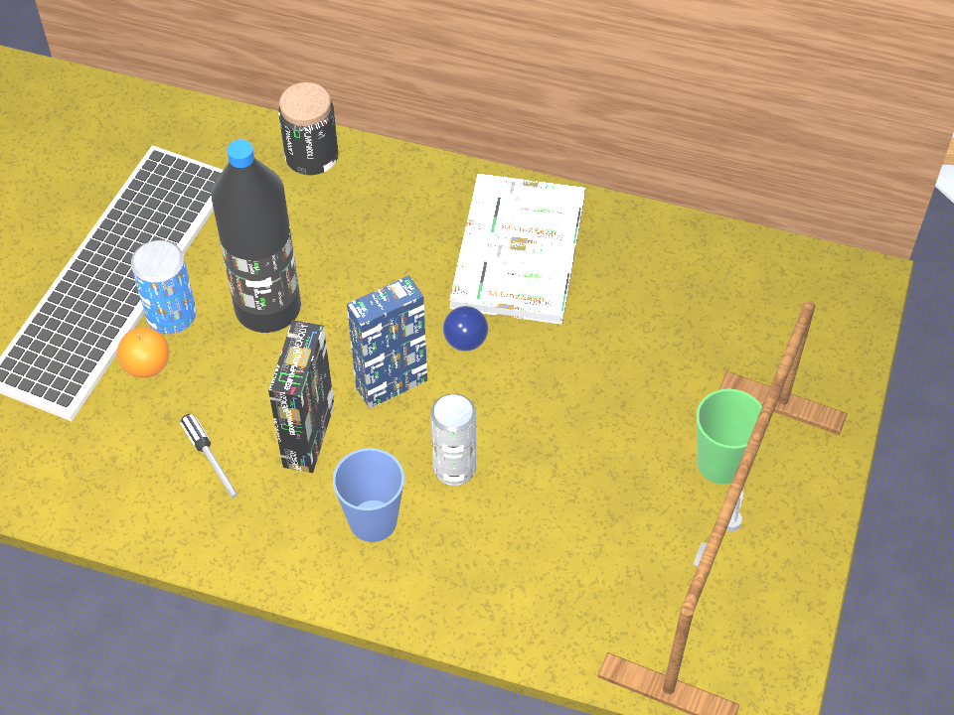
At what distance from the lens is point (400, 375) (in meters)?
2.10

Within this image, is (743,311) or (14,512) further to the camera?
(743,311)

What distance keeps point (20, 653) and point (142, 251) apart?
96.4cm

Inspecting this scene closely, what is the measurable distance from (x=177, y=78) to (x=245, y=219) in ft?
2.57

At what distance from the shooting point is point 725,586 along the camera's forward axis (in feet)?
6.51

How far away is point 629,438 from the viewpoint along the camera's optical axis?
6.885 feet

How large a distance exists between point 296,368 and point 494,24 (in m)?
0.69

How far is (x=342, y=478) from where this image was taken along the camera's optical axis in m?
1.98

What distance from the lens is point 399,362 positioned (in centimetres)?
207.8

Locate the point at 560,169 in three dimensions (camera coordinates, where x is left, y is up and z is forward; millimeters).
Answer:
(-129, 290, 2589)

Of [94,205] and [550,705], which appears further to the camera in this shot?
[550,705]

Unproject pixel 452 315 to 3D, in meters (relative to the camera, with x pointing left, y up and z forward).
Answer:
(0.031, 0.054, 2.140)

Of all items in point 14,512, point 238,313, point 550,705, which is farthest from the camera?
point 550,705

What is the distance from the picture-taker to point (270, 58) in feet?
8.48

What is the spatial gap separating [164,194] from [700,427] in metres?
0.83

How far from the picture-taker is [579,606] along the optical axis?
197.0cm

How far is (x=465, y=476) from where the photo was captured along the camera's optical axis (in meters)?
2.04
